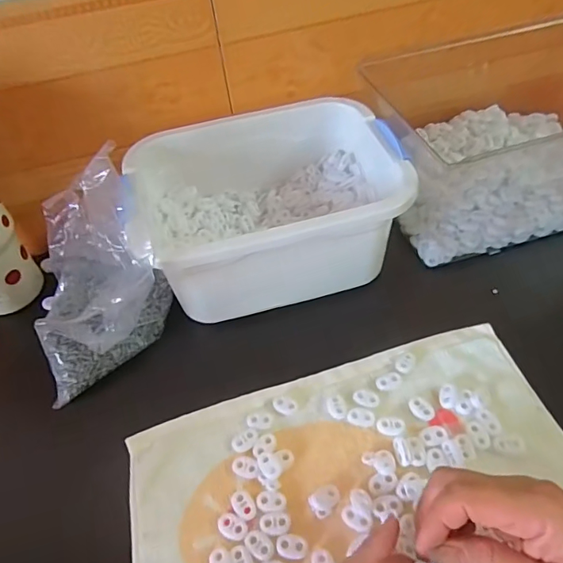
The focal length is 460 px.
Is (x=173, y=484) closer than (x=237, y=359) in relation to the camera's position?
Yes

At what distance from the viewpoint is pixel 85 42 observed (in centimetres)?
41.7

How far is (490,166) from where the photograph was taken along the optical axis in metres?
0.515

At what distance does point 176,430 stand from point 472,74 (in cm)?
51.1

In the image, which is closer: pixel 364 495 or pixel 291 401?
pixel 364 495

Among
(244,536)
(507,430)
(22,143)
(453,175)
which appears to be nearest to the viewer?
(244,536)

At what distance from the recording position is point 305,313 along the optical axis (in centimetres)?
53.8

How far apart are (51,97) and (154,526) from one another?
1.295 ft

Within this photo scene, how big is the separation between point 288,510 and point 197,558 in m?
0.071

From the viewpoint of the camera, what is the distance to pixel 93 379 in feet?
1.391

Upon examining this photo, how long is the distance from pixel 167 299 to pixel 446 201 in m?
0.315

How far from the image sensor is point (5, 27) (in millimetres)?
388

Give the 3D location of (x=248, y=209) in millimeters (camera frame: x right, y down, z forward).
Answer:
(-38, -82, 525)

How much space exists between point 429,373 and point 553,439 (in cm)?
10.2

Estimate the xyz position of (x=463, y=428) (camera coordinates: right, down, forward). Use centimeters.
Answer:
(14.6, 11.8, 36.8)

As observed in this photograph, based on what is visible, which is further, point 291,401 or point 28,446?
point 28,446

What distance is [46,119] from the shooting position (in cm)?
45.2

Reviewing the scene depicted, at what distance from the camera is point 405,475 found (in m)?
0.343

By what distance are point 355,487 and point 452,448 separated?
0.080m

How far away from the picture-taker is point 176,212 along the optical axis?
0.489 meters

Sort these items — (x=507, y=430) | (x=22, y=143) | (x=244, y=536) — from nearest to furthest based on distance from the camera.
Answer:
1. (x=244, y=536)
2. (x=507, y=430)
3. (x=22, y=143)

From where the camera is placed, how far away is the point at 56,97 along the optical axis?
0.445 metres

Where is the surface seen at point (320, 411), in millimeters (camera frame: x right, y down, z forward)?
(33, 110, 386)
